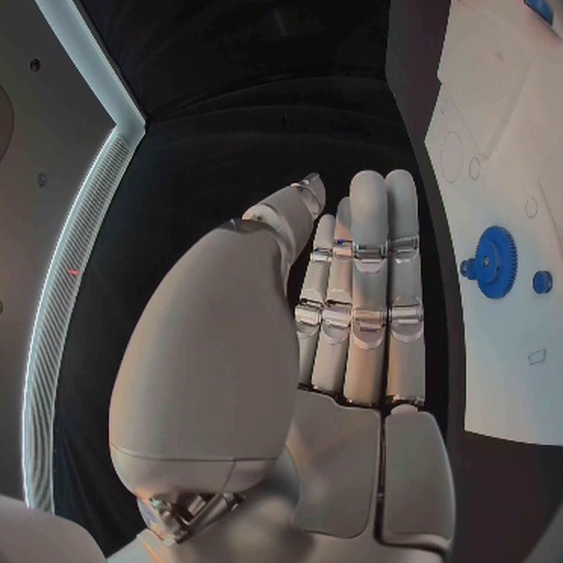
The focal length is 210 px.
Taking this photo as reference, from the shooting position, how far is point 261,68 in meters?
0.842

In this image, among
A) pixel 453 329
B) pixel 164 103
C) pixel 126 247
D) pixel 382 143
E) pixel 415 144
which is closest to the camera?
pixel 453 329

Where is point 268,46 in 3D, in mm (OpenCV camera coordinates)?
(-51, -918, 745)

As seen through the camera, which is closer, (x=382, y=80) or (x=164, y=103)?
(x=382, y=80)

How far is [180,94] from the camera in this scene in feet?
3.379

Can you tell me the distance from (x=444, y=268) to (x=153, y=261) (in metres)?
0.921

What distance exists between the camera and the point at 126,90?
3.283 feet

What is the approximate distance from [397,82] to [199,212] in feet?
2.508

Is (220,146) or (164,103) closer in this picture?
(220,146)

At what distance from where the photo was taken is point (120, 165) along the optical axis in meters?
1.051

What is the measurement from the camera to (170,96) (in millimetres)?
1048

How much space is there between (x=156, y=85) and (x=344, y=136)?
4.306ft

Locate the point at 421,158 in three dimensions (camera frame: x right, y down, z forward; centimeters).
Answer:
(29.1, -19.8, 33.8)

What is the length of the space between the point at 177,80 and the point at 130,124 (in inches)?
19.26

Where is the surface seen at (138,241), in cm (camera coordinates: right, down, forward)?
(-66.3, -14.4, 80.8)

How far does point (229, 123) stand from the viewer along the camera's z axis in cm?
86.6

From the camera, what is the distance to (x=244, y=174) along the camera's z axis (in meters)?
0.738

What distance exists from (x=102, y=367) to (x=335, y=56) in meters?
1.552

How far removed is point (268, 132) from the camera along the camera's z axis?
2.543 feet

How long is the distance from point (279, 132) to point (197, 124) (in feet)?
1.751

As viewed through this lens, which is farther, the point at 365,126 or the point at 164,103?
the point at 164,103

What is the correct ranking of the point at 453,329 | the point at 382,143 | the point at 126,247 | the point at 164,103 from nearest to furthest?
the point at 453,329 < the point at 382,143 < the point at 126,247 < the point at 164,103

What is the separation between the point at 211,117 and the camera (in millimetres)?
931
